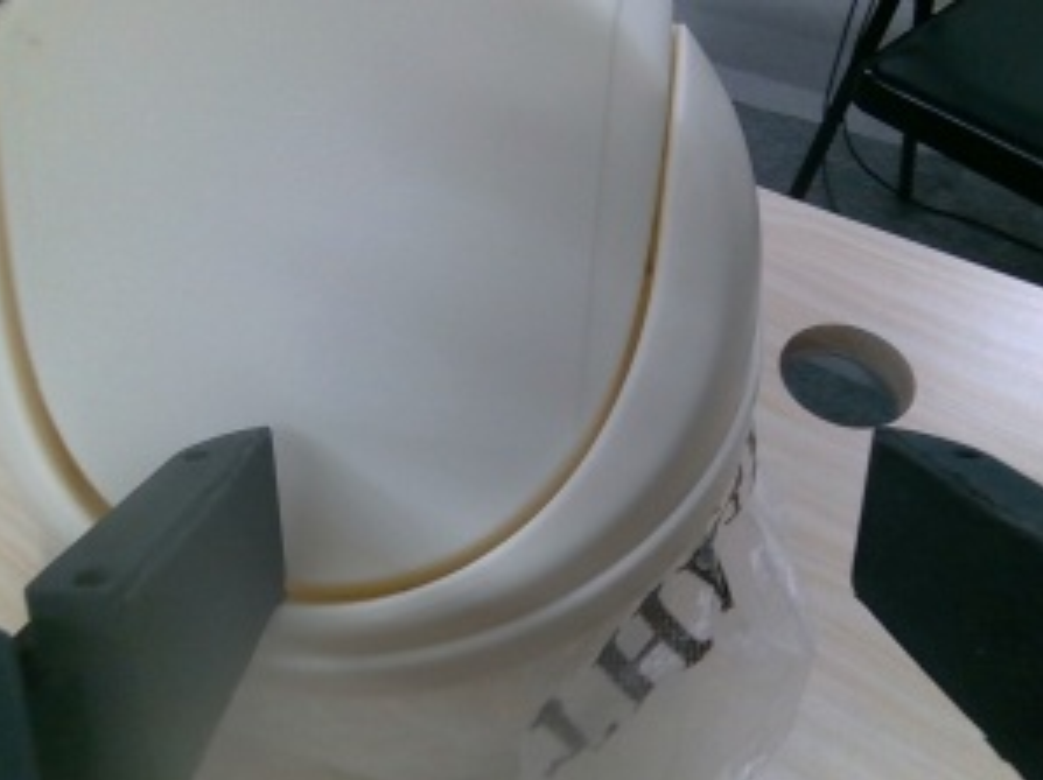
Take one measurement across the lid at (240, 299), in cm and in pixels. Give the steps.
True span: about 9.1 cm
Edge pixels: (19, 299), (642, 299)
Span in the image = 642 - 19 = 623 px
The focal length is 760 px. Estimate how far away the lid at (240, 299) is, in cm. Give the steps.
Depth = focal length * true span / span in the image = 760 * 9.1 / 623 = 11.1 cm
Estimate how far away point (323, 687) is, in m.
0.09
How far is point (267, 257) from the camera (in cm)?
10.6
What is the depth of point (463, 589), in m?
0.10
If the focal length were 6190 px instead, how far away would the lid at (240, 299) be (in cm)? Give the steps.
Depth = focal length * true span / span in the image = 6190 * 9.1 / 623 = 90.4 cm
